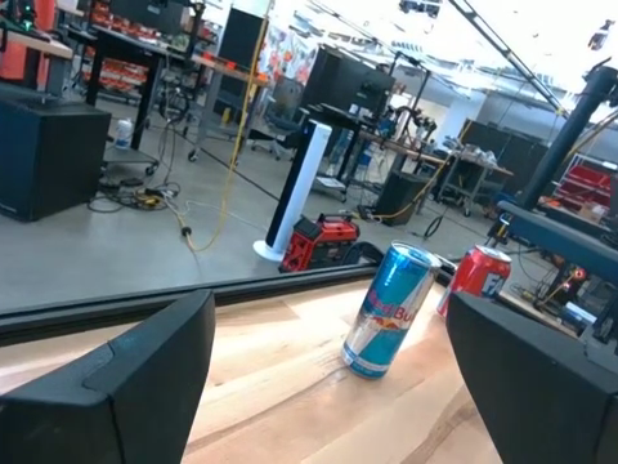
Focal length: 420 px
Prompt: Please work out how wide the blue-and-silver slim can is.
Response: 0.048 m

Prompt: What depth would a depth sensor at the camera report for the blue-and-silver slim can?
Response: 0.379 m

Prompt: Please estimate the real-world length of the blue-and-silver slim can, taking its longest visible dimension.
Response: 0.139 m

